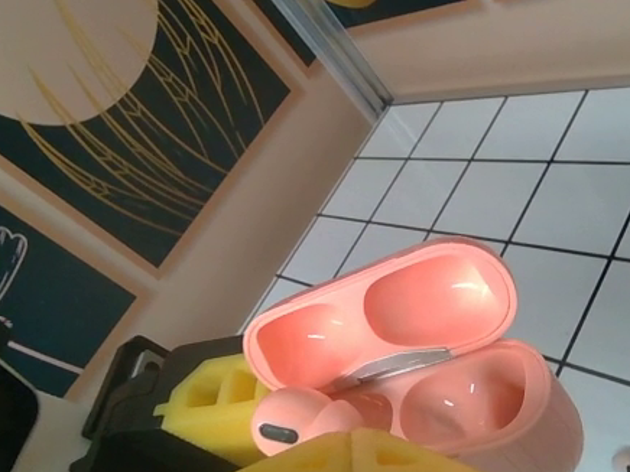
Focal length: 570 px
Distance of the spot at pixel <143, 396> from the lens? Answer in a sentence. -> The distance from the camera to the spot at pixel <143, 396> is 153 mm.
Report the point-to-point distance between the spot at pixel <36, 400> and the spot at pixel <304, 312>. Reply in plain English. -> Straight-line distance, the spot at pixel <36, 400> to the spot at pixel <304, 312>: 75 mm.
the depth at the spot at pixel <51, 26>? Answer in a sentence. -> From the viewpoint of this photo, the spot at pixel <51, 26> is 629 mm away.
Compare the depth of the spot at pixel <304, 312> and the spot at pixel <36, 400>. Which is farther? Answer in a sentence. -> Comparing the spot at pixel <304, 312> with the spot at pixel <36, 400>, the object at greater depth is the spot at pixel <36, 400>.
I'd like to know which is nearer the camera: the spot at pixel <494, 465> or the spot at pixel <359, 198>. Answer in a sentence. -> The nearer to the camera, of the spot at pixel <494, 465> and the spot at pixel <359, 198>, is the spot at pixel <494, 465>.
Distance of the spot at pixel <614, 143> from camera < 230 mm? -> nope
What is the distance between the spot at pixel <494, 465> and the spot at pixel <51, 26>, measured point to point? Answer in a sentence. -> The 3D distance between the spot at pixel <494, 465> and the spot at pixel <51, 26> comes to 674 mm.
